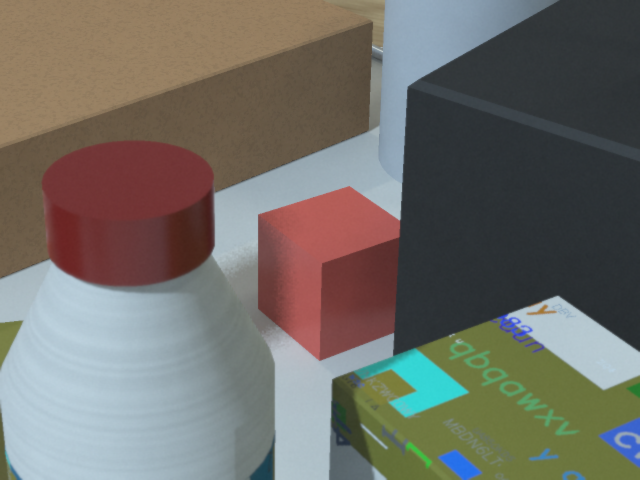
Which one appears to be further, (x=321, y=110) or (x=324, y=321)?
(x=321, y=110)

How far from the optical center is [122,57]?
1.718ft

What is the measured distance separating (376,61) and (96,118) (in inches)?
7.51

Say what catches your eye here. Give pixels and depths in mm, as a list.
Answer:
- cube (329, 271): 432 mm

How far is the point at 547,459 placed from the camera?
286 millimetres

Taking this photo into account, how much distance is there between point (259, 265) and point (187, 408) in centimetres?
20.4

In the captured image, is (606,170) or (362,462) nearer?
(362,462)

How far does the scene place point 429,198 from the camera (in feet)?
1.32

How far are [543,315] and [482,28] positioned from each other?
193 millimetres

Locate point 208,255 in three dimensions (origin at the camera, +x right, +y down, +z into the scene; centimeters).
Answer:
(-2.0, 0.3, 26.1)

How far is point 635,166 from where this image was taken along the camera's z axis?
14.14 inches

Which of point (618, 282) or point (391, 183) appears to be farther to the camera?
point (391, 183)

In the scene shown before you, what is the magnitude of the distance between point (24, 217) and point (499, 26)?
17.1 cm

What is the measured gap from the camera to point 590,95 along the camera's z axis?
38.6 cm

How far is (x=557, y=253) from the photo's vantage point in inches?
15.13

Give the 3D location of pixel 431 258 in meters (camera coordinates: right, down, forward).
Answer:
(0.031, 0.005, 0.412)

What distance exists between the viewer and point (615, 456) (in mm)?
288

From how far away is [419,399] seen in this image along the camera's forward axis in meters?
0.30
